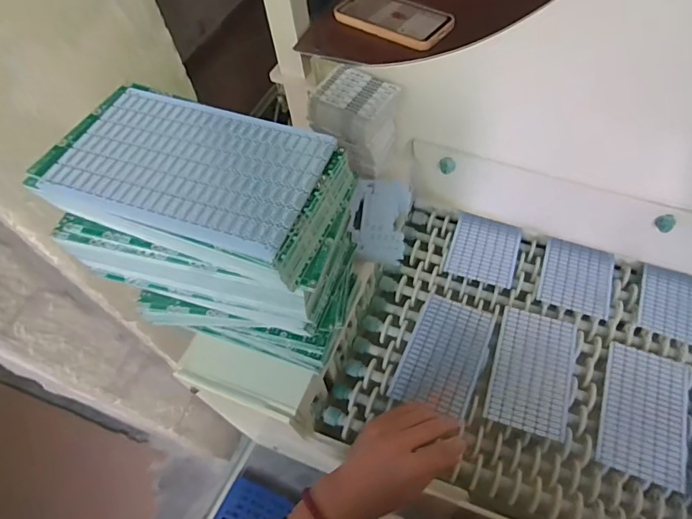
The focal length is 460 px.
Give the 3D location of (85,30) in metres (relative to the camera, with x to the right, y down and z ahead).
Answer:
(-0.306, -0.272, 0.576)

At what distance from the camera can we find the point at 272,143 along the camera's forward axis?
0.318m

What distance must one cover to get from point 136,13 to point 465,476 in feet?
2.396

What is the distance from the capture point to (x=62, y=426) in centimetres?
195.6

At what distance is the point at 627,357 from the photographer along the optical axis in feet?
1.916

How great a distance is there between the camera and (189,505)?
143.6cm

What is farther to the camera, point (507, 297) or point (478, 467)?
point (507, 297)

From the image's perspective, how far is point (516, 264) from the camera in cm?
68.3

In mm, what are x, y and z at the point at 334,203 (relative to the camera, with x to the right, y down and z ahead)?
(-7, -40, 328)

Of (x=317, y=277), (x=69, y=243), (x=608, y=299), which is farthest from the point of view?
(x=608, y=299)

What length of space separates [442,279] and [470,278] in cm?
4.2

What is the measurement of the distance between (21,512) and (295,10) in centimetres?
211.1

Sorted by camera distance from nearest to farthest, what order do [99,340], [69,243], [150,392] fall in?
[69,243] < [99,340] < [150,392]

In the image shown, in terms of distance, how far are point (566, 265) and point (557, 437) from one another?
0.260m

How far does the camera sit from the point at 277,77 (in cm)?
72.6

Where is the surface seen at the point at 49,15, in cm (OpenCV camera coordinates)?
(-32.3, -26.8, 53.7)

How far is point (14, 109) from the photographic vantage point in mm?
530

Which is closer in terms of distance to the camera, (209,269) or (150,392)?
(209,269)

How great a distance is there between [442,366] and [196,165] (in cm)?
42.2

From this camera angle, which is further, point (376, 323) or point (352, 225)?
point (376, 323)

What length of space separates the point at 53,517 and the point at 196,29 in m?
2.317

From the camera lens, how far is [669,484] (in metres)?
0.500

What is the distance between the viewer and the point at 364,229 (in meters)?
0.586
